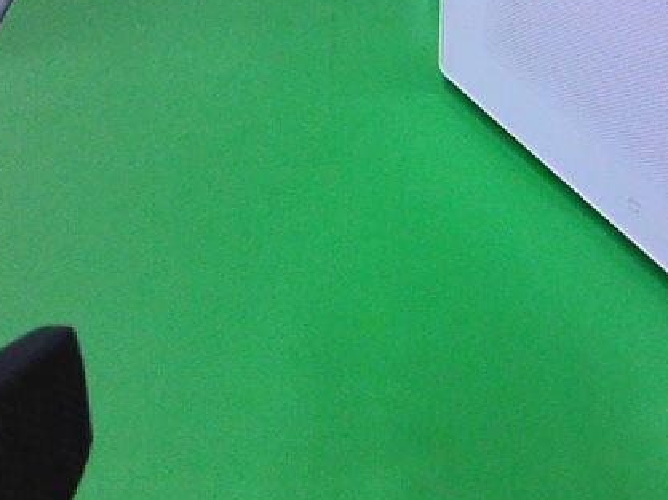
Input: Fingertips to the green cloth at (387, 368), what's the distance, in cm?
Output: about 29.8 centimeters
